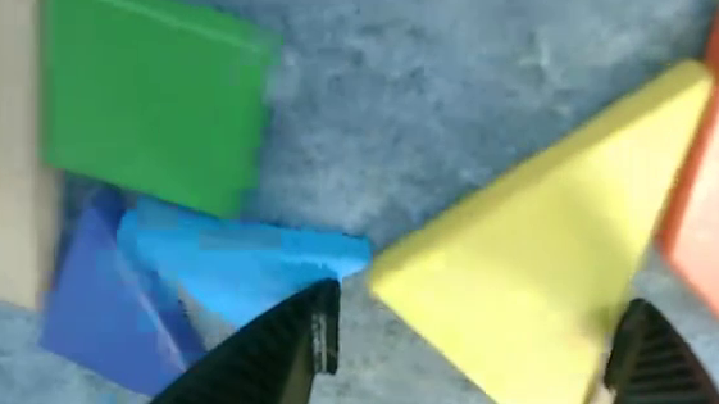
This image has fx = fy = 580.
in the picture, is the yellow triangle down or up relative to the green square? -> down
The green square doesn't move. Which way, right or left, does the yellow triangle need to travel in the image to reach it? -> left
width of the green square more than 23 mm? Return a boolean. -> true
